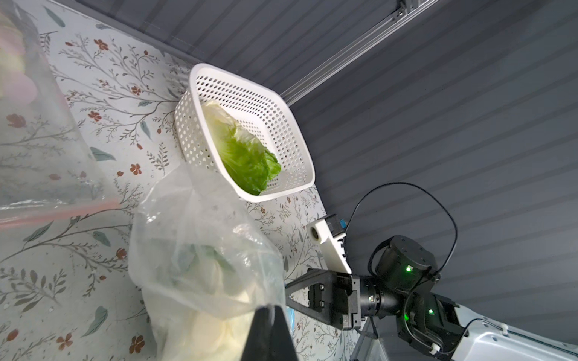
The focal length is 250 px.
The range from the camera to pixel (x=496, y=7) is 67.1 centimetres.
Looking through the camera, pixel (x=404, y=62) is about 76.4 centimetres away.
Between pixel (x=136, y=152) and pixel (x=432, y=111), the one closer to the camera is pixel (x=136, y=152).
Between pixel (x=281, y=11) and pixel (x=23, y=173), the lens is nearest to pixel (x=23, y=173).
